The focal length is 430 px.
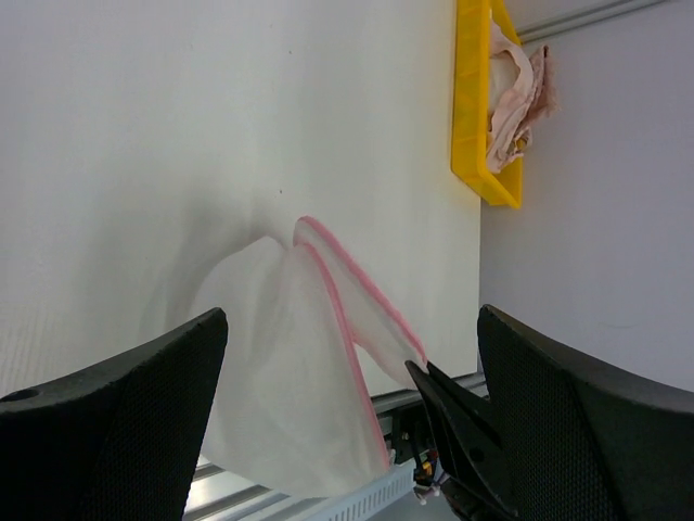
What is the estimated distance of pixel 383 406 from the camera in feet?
1.755

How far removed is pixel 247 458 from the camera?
0.947ft

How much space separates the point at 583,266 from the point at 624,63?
401 mm

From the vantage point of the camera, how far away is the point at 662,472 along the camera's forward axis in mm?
60

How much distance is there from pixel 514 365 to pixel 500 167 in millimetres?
781

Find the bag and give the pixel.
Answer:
(272,370)

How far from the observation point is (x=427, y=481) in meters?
0.612

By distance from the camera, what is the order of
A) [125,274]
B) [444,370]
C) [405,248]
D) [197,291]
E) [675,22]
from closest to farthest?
[125,274] < [197,291] < [405,248] < [444,370] < [675,22]

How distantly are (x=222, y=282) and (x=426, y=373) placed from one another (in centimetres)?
16.5

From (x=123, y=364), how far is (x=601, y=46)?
103.1 centimetres

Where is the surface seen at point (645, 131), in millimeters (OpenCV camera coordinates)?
(541, -242, 776)

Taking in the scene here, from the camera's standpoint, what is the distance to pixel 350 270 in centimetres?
28.7

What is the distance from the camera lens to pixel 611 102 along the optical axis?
0.816 m

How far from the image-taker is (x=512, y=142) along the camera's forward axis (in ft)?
2.622

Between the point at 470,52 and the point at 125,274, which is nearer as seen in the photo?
the point at 125,274

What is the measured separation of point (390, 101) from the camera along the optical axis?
22.36 inches

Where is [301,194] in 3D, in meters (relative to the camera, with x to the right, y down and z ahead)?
(-0.050, -0.067, 0.419)

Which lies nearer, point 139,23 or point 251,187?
point 139,23
